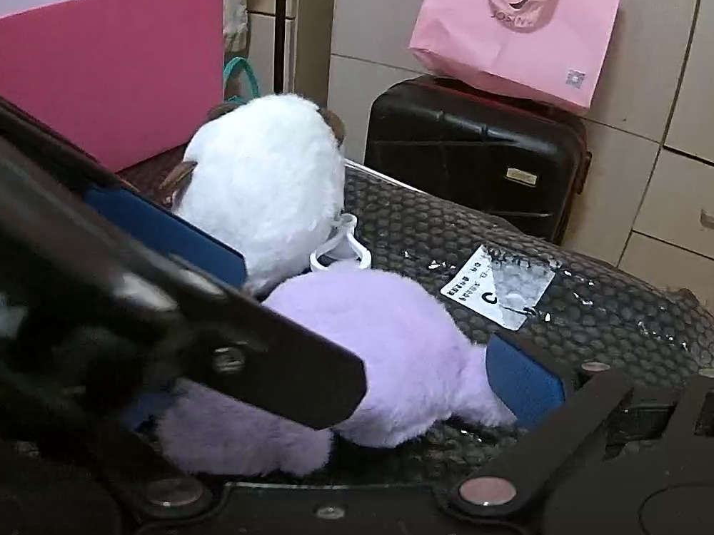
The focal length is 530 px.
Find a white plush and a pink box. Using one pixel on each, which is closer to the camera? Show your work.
White plush: pixel (267, 182), depth ≈ 20.1 cm
Pink box: pixel (108, 51), depth ≈ 26.4 cm
Depths: 20.1 < 26.4
Closer to the camera: white plush
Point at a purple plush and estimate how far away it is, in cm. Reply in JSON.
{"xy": [426, 372], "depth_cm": 14.1}
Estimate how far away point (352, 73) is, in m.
1.099
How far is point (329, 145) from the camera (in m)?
0.224
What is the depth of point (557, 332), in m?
0.214
